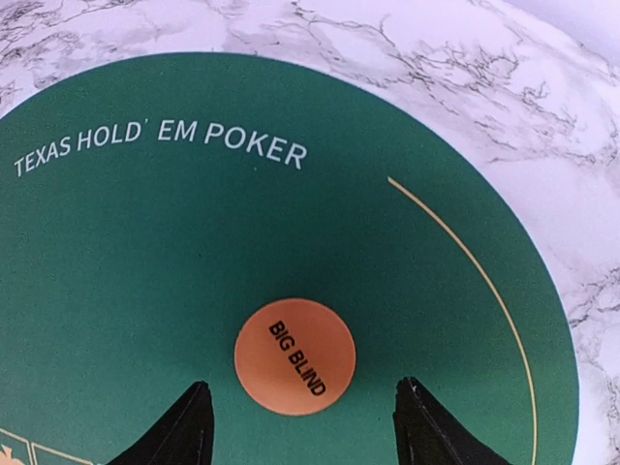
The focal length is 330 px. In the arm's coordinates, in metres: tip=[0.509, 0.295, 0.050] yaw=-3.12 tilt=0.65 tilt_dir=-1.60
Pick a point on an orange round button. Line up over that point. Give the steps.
Orange round button: pixel (295, 346)
Spot straight below the gripper: (301, 375)
Gap right in the image ≈ -0.002 m
Gap up in the image ≈ 0.013 m
Image right, in the arm's axes = (cos(yaw), sin(yaw)) = (cos(-3.12), sin(-3.12)) = (-1.000, -0.022)
Image up, in the arm's axes = (-sin(yaw), cos(yaw)) = (0.022, -1.000)
Move = gap right * image right + gap up * image up = -0.002 * (-1.000, -0.022) + 0.013 * (0.022, -1.000) = (0.002, -0.013) m
Target = tip + move = (0.509, 0.295) + (0.002, -0.013) = (0.511, 0.282) m
Distance to move = sqrt(0.002^2 + (-0.013)^2) = 0.013 m
Lined up to begin with (within 0.02 m)? 0.013 < 0.02, so yes
